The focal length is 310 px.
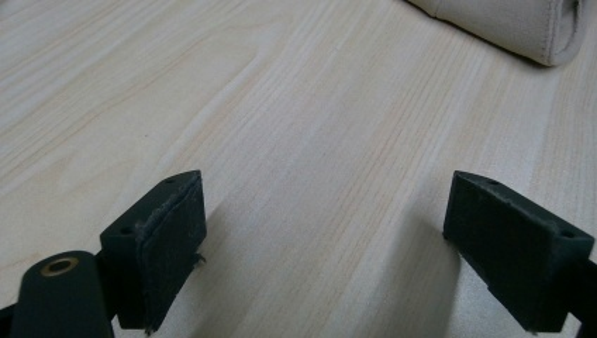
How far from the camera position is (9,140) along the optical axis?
12.2cm

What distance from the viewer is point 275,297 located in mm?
96

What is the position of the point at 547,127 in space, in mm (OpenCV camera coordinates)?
(102, -17, 125)

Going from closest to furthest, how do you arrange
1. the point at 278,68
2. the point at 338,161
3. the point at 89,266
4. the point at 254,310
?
the point at 89,266 < the point at 254,310 < the point at 338,161 < the point at 278,68

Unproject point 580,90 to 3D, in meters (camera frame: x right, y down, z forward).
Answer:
(0.124, -0.035, 0.134)

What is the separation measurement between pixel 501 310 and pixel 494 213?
0.135 feet

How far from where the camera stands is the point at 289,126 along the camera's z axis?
12.5 centimetres

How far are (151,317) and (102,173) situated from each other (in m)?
0.07

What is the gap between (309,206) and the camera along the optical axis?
11.0 centimetres

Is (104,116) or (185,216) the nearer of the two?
(185,216)

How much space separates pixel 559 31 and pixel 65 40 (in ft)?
0.76

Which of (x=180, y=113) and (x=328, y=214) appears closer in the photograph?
(x=328, y=214)

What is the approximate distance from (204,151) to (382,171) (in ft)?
0.23

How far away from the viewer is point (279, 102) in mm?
131

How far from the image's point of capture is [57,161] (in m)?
0.12

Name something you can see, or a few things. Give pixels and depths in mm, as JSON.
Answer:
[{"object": "glove cuff", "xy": [520, 27], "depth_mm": 138}]

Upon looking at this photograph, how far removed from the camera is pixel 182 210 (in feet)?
0.25

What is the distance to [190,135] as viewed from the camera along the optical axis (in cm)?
12.3
